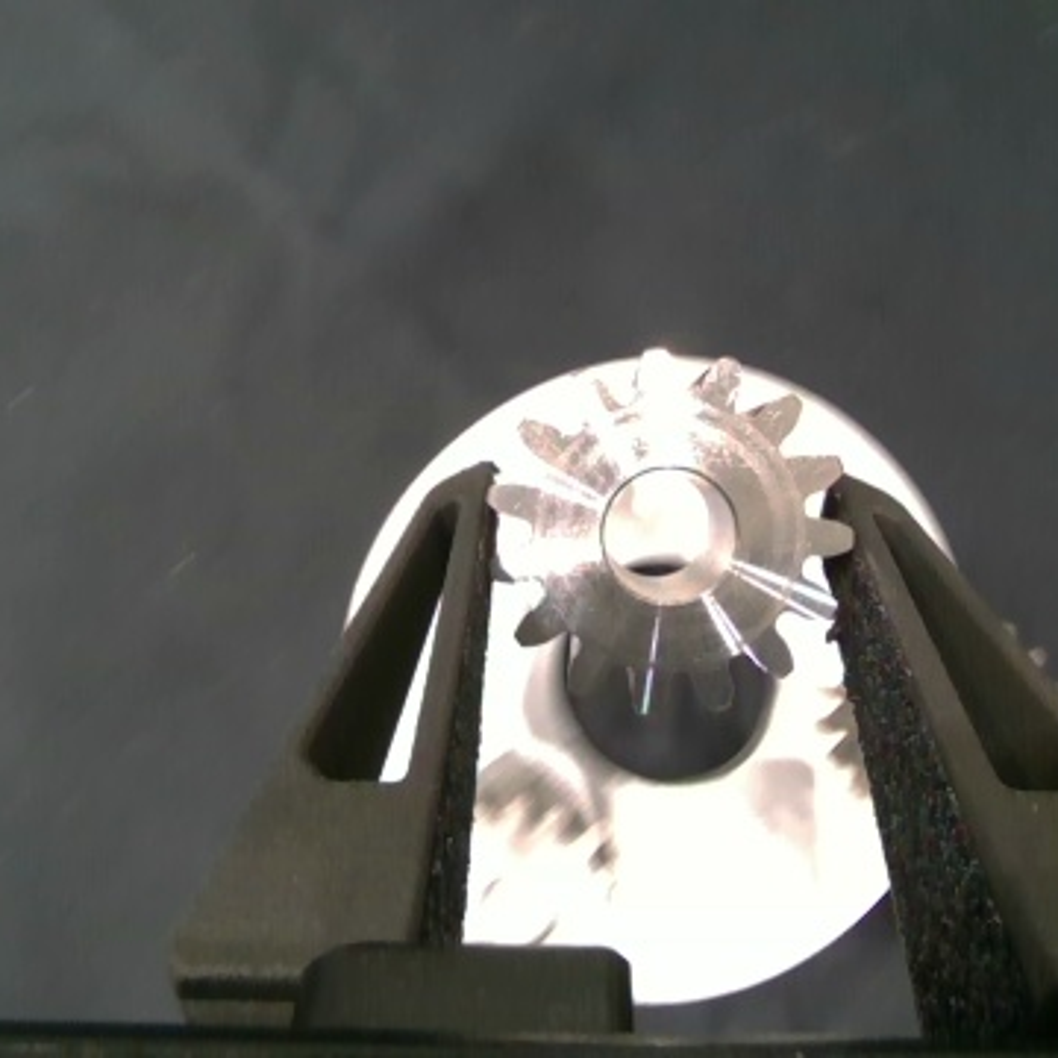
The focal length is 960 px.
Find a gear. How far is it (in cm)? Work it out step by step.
Pixel: (668, 548)
Endpoints: (505, 560), (803, 507)
Span in the image = √((803 - 505)² + (560 - 507)²) = 303 px
True span ≈ 3.5 cm
Depth = focal length · true span / span in the image = 960 · 3.5 / 303 = 11.1 cm
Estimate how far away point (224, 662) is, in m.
0.20
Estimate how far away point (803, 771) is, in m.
0.21
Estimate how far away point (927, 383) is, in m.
0.23
